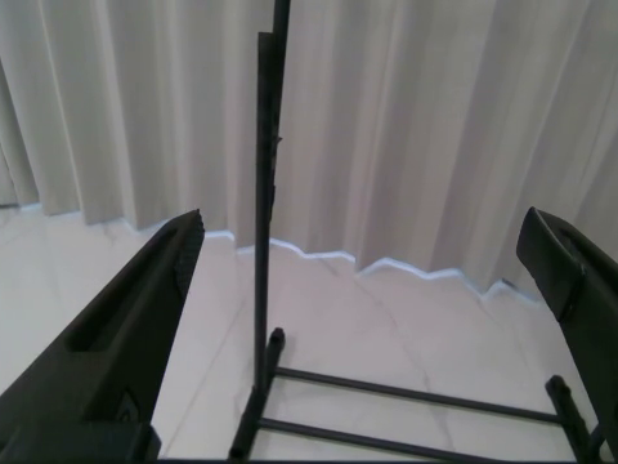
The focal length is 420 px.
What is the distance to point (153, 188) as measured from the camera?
1.44 m

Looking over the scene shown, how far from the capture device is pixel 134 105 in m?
1.30

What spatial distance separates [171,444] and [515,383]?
81.3 centimetres

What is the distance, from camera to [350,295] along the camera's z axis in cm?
127.2

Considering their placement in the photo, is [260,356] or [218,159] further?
[218,159]

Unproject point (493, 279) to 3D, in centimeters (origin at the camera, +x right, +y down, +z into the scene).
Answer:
(59.9, 15.2, 131.6)

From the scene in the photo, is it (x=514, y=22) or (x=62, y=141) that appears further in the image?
(x=62, y=141)

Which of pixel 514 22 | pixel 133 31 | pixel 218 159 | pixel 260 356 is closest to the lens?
pixel 260 356

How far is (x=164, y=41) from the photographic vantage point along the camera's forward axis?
1219mm

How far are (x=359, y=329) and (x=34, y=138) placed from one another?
1202 mm

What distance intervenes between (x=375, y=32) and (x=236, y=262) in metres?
0.80

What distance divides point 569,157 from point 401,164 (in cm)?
47.0

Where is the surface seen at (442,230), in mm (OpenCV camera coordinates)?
(429, -6, 1315)

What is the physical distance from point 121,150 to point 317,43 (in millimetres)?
704

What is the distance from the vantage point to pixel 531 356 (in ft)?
3.63

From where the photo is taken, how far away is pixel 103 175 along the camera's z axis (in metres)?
1.43

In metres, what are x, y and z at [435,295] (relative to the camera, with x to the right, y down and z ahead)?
(0.406, 0.203, 1.306)

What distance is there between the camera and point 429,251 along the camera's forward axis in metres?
1.36

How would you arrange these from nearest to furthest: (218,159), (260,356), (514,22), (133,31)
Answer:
(260,356) → (514,22) → (133,31) → (218,159)

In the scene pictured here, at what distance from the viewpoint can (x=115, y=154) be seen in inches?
54.88

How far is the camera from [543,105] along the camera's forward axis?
1079 mm

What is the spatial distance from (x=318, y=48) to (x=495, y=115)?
20.71 inches

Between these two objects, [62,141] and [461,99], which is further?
[62,141]
